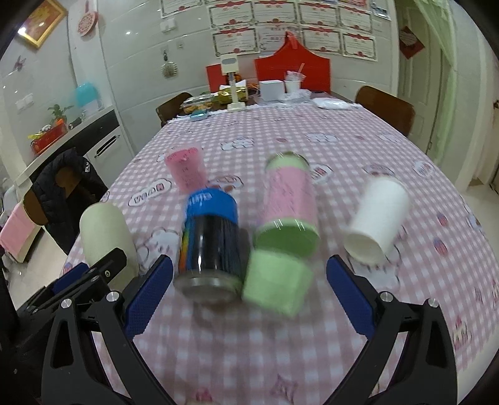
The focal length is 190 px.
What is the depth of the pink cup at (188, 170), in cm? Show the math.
Physical span: about 5.6 cm
Edge pixels: (171, 175), (204, 166)
Apparent span = sqrt((204 - 171)^2 + (175 - 166)^2) = 34 px
Distance = focal length * physical span / apparent span = 190 * 5.6 / 34 = 31.3 cm
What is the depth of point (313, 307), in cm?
16.4
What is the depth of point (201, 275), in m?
0.14
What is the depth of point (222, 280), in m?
0.14
